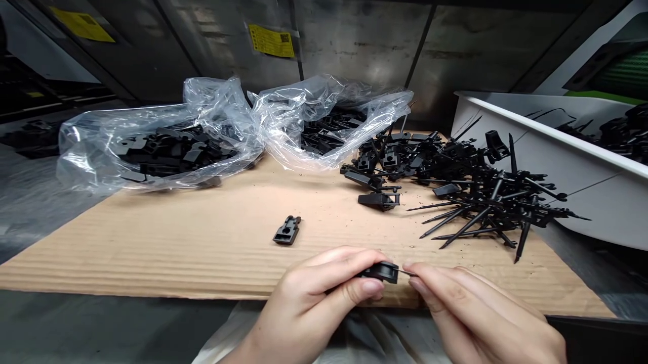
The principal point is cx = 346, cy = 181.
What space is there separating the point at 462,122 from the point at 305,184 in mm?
395

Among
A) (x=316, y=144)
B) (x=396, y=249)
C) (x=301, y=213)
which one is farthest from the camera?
(x=316, y=144)

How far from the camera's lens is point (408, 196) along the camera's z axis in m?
0.240

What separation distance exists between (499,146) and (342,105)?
1.135ft

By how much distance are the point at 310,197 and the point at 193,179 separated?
15.4cm

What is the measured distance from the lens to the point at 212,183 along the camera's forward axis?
0.229 meters

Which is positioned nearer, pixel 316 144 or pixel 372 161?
pixel 372 161

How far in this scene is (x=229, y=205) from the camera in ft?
0.692

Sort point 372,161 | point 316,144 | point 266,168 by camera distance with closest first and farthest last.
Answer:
1. point 372,161
2. point 266,168
3. point 316,144

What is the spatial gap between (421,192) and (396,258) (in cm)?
13.3

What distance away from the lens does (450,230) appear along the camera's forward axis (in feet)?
0.656

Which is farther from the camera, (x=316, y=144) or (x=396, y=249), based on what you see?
(x=316, y=144)

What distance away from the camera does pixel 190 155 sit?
0.213 metres

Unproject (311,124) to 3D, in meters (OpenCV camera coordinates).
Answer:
(-0.080, -0.172, 0.367)

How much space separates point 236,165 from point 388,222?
0.222m

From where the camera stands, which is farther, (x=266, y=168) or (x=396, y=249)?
(x=266, y=168)

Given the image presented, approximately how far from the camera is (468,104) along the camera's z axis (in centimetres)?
35.5

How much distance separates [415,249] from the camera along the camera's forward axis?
0.178m

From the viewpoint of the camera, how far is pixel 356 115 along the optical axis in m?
0.383

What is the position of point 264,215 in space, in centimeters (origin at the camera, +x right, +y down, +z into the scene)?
(-10.3, 5.6, 20.3)

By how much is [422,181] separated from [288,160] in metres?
0.211

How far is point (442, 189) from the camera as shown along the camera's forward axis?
22.9cm

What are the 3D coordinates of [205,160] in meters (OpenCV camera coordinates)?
(-0.206, -0.042, 0.236)
